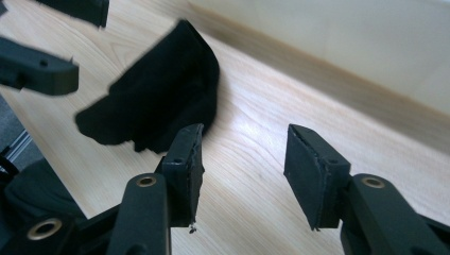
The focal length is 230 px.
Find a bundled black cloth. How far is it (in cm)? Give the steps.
Pixel: (161, 98)
Endpoints: (117, 144), (214, 56)
Size in the image = √((214 - 117)² + (144 - 56)²) = 131 px
True size ≈ 11.1 cm
Depth = focal length · true size / size in the image = 230 · 11.1 / 131 = 19.5 cm
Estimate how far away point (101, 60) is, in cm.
24.9
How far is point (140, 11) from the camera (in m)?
0.26
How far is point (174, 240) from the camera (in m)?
0.16
